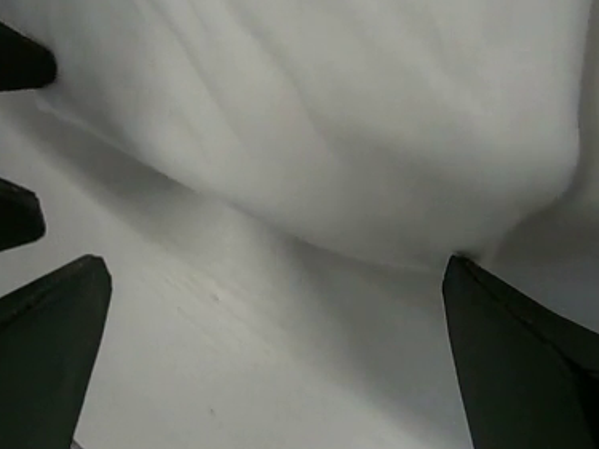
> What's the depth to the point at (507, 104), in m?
0.130m.
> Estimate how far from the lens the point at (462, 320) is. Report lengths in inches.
5.4in.
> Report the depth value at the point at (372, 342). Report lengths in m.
0.186m.
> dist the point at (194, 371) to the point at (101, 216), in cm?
7.5cm.
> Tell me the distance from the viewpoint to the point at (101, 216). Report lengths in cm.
26.2cm.
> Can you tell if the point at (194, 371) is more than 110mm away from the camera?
Yep.
